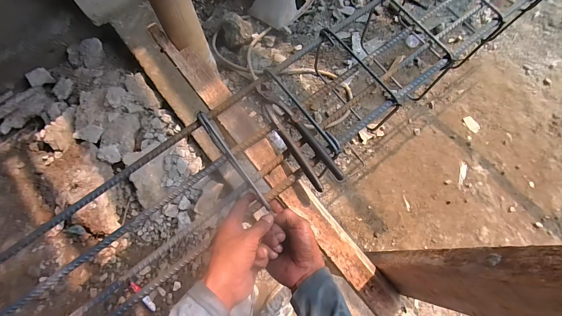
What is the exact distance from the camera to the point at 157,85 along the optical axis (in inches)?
58.14

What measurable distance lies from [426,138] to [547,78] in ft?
2.650

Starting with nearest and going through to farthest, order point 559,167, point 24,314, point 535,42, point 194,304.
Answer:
1. point 194,304
2. point 24,314
3. point 559,167
4. point 535,42

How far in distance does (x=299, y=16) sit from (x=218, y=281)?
178.9 centimetres

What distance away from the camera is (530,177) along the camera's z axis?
4.530ft

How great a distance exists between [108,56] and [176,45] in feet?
4.859

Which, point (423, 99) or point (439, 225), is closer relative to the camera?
point (439, 225)

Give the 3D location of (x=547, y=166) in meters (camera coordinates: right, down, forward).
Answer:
(1.348, 0.043, 1.382)

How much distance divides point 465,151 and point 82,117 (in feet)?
6.754

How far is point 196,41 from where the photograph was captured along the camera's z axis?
0.570m

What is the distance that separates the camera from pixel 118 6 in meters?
1.598

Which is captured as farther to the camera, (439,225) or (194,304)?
(439,225)

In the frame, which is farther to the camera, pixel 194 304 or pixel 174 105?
pixel 174 105

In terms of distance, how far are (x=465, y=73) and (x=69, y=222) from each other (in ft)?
7.291

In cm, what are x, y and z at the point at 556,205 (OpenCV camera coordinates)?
(134.2, 23.2, 132.7)

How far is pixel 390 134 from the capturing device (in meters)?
1.414

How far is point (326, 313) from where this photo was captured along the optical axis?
364mm

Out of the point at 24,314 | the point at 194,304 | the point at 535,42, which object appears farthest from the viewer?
the point at 535,42

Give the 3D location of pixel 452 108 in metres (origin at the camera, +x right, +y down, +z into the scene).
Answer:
(0.927, -0.267, 1.471)

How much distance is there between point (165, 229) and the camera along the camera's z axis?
132.5cm

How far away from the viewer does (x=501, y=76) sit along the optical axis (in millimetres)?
1508

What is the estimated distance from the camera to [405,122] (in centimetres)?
145.4

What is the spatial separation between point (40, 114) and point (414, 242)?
213.2cm
